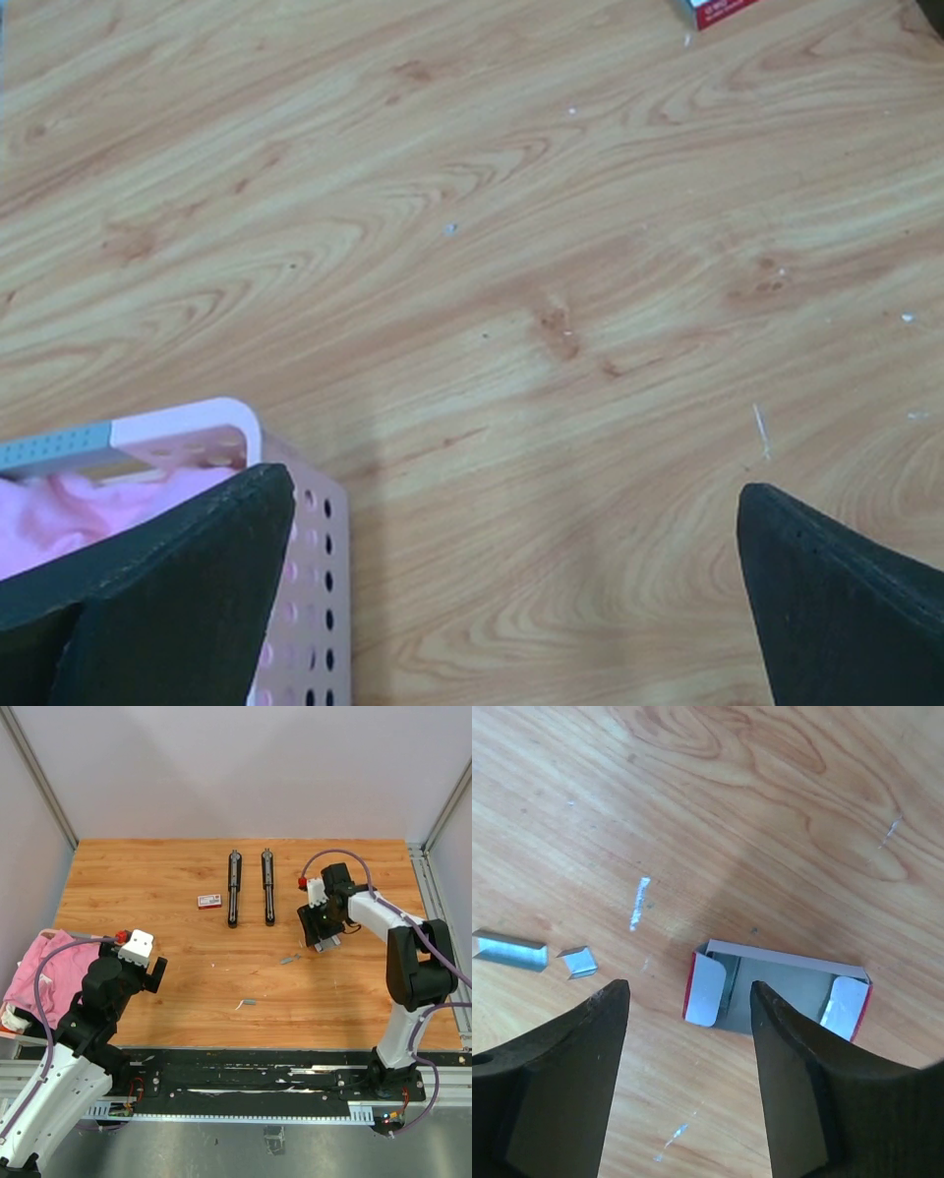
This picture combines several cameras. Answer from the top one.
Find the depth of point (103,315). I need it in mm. 443
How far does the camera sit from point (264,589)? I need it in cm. 13.7
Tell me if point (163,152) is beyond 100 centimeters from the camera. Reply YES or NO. NO
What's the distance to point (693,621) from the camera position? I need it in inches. 10.9
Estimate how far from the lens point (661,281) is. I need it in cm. 33.4
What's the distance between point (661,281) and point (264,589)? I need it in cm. 24.1
